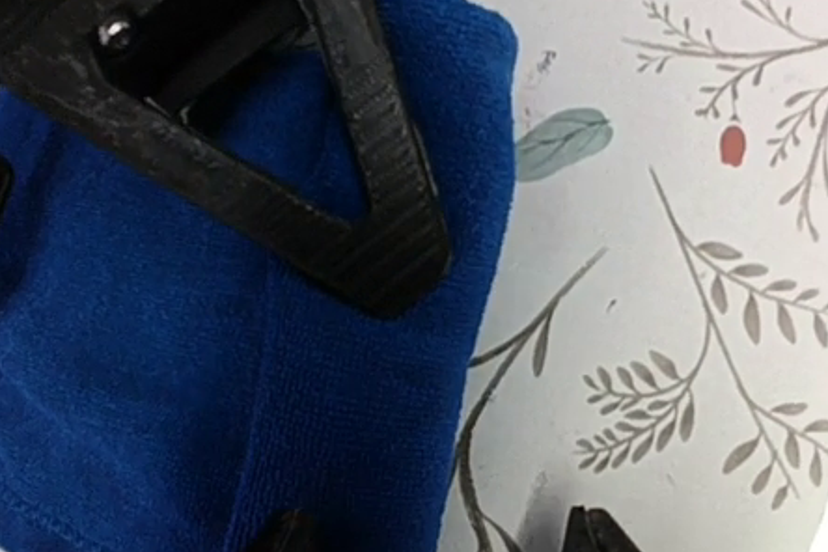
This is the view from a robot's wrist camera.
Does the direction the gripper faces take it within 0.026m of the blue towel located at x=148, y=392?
Nope.
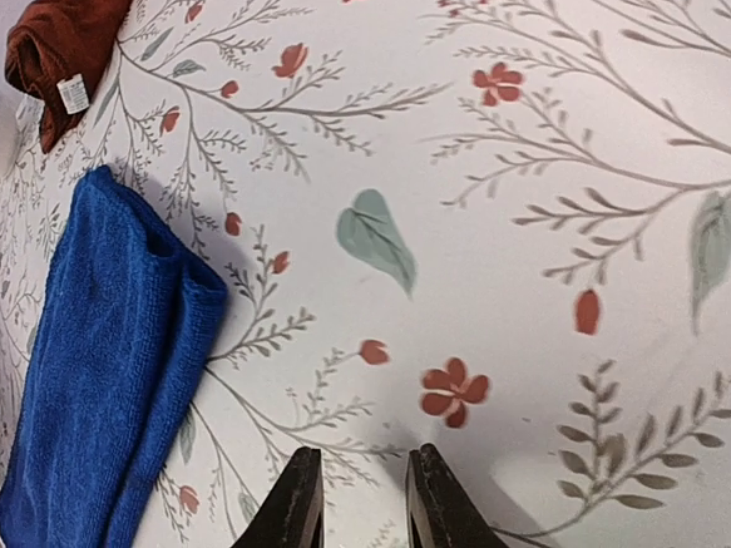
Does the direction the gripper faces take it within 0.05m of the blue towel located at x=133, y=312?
Nope.
